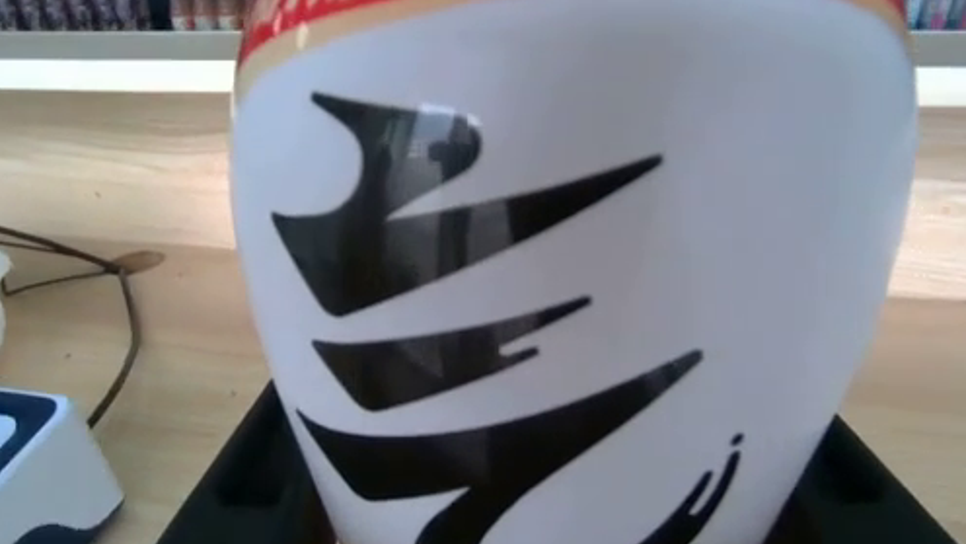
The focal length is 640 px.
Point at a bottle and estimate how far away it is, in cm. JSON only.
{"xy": [571, 322], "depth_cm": 5.8}
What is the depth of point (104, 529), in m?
0.303
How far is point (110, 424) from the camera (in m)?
0.371
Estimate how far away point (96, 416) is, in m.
0.362
